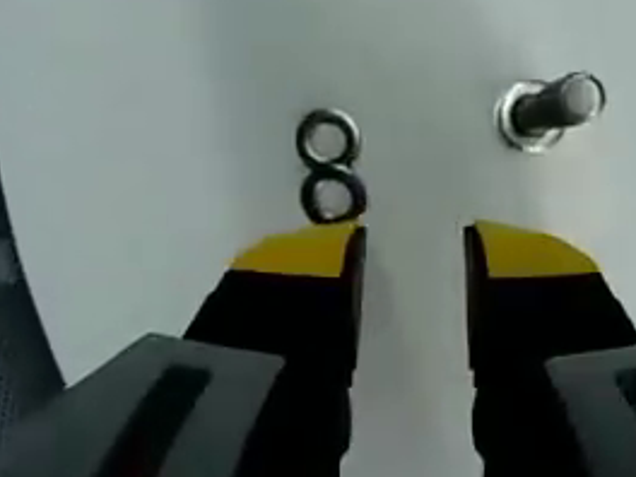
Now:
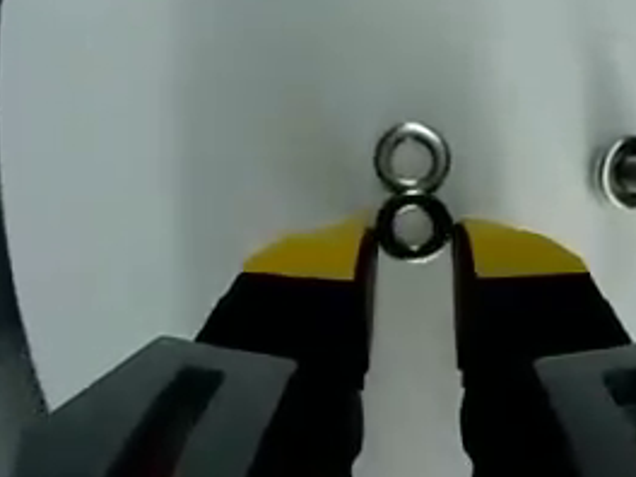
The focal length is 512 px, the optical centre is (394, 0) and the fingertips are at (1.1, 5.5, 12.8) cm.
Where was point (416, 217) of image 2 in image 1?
[334, 189]
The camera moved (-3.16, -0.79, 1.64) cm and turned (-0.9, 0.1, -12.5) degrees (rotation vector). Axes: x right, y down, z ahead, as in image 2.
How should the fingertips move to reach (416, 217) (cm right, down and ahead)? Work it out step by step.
In image 1: (334, 189)
Lens distortion: large, but it mostly cancels out here
With the camera's turn undone = (334, 189) rotated by (0.9, -0.1, 12.5) degrees = (295, 163)
Disparity in x = 295 − 416 = -121 px
Pixels from centre = 295 − 394 = -99 px
Depth = (focal length × move right − pixels from centre × move ahead) ÷ disparity = (512 × (-3.16) − (-99) × 1.64) ÷ (-121) = (-1617.92 − (-162.36)) ÷ (-121) = -1455.56 ÷ (-121) = 12.0 cm
Right of the camera ≈ 0.5 cm
Down from the camera ≈ 5.5 cm
From the fingertips = (right, down, depth) − fingertips = (0.5, 5.5, 12.0) − (1.1, 5.5, 12.8) = (-0.6, 0.0, -0.8) cm
Between the fingers? yes
